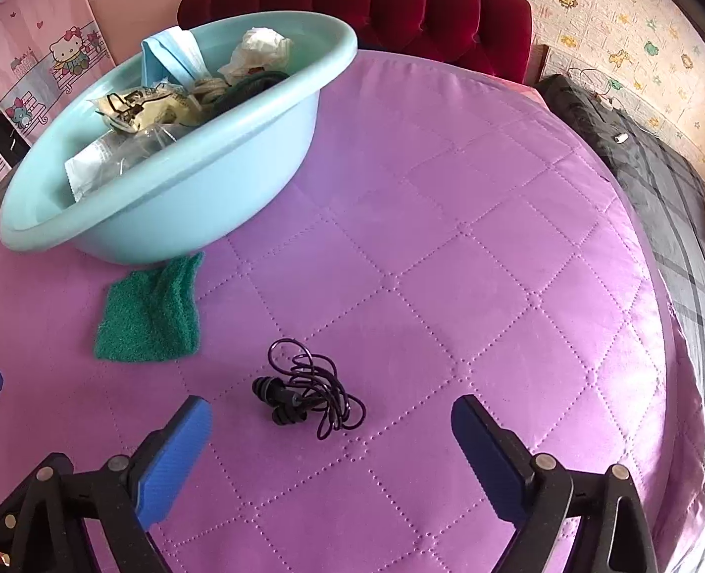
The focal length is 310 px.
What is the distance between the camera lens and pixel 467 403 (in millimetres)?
97

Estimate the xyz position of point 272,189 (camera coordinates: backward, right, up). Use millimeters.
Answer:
(-170, -47, 58)

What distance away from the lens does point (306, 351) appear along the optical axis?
14.4cm

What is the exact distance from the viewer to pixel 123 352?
0.444ft

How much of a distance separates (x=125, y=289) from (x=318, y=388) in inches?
5.75

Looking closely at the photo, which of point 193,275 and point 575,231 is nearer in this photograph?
point 193,275

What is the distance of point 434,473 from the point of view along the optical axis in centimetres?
11.5

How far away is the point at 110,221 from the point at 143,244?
0.117 ft

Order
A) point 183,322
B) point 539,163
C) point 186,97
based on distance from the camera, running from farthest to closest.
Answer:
point 539,163, point 186,97, point 183,322

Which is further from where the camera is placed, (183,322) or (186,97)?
(186,97)

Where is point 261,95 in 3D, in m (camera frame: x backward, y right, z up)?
(-0.093, -0.032, 0.072)

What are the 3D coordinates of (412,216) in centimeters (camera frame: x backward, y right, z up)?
(-18.0, 3.6, 4.3)

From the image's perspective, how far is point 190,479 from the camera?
0.380 feet

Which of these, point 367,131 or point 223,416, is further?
point 367,131

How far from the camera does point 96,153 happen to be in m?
0.140

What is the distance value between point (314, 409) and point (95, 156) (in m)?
0.219

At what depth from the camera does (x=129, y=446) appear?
0.122 metres

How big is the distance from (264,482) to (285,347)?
68 millimetres

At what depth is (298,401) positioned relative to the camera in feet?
0.380

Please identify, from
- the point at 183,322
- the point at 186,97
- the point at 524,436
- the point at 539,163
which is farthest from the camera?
the point at 539,163

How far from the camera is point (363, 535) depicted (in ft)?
0.338

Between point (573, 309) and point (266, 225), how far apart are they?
0.643 feet

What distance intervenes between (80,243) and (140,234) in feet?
0.130
